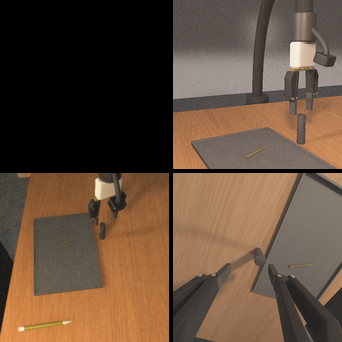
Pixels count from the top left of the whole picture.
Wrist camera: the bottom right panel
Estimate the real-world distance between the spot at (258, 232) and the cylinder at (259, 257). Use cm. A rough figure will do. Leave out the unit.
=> 8
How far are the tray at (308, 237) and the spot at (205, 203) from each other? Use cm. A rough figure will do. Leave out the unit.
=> 24
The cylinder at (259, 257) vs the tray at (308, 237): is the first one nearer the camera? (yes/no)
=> Yes
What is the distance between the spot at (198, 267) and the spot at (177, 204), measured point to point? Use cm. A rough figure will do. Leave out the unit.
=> 14
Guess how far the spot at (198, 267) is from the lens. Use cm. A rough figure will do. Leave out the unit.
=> 20
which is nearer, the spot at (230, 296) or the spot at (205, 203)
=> spot at (205, 203)
